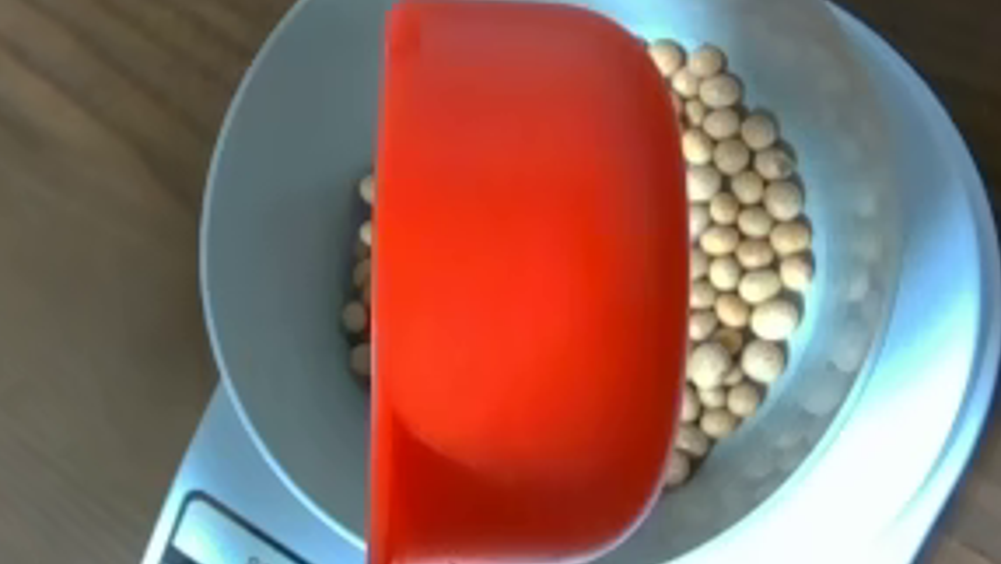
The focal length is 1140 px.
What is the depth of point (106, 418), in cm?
32.2
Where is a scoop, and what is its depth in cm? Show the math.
Location: (530, 222)
Edges: (371, 353), (683, 357)
Apparent size = √((683 − 371)² + (357 − 353)²) = 312 px
True size ≈ 2.6 cm
Distance from the camera = focal length × true size ÷ apparent size = 1140 × 2.6 ÷ 312 = 9.5 cm
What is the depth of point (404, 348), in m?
0.089
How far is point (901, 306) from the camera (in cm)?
20.3
